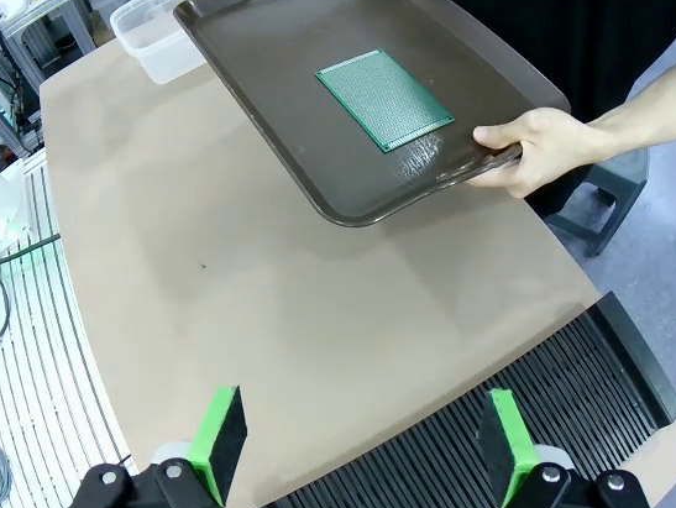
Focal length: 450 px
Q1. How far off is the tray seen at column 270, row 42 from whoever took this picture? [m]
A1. 0.477 m.

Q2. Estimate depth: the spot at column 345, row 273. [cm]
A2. 53.8 cm.

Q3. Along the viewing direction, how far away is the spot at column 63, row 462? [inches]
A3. 22.2 in.

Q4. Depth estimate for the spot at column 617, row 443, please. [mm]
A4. 404 mm.

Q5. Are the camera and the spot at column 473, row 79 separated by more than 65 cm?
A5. No.

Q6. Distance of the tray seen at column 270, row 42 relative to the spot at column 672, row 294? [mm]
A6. 1630 mm.

